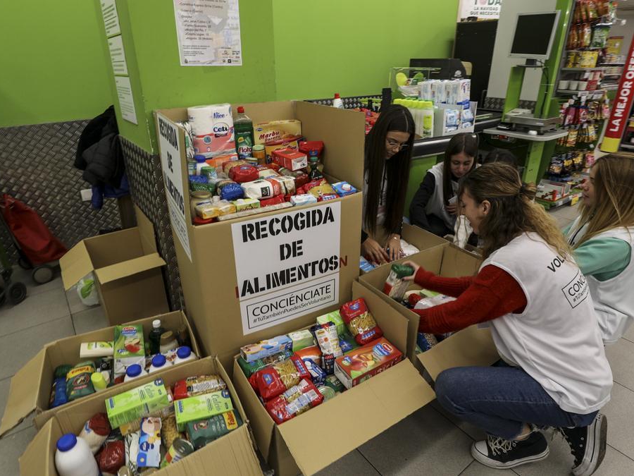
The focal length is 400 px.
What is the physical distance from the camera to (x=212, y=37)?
1.91 meters

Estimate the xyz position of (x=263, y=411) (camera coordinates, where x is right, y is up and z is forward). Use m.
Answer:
(-0.20, -0.64, 1.47)

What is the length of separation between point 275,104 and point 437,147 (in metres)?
1.50

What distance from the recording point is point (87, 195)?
11.4ft

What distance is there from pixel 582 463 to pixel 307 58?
3.84 m

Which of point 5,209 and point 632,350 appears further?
point 5,209

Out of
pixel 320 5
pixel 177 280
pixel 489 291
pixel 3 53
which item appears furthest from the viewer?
pixel 320 5

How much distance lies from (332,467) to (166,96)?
6.10 ft

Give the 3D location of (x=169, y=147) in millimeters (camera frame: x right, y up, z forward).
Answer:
(-598, 368, 1601)

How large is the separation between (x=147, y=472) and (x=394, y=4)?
4.81m

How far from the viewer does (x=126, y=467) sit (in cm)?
138

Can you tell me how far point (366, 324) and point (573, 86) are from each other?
390 cm

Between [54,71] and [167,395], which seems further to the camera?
[54,71]

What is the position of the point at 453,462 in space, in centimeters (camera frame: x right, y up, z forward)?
(61, -101, 179)

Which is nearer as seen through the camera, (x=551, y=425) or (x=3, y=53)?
(x=551, y=425)

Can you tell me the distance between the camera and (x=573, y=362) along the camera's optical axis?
1.51 meters

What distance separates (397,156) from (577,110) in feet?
10.7

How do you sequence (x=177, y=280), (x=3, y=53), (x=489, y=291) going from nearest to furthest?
(x=489, y=291)
(x=177, y=280)
(x=3, y=53)

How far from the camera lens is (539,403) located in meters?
1.54

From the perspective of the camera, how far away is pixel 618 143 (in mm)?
7377

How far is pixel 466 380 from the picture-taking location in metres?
1.64

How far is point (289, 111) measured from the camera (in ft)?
7.54

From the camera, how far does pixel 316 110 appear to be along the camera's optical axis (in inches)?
83.0
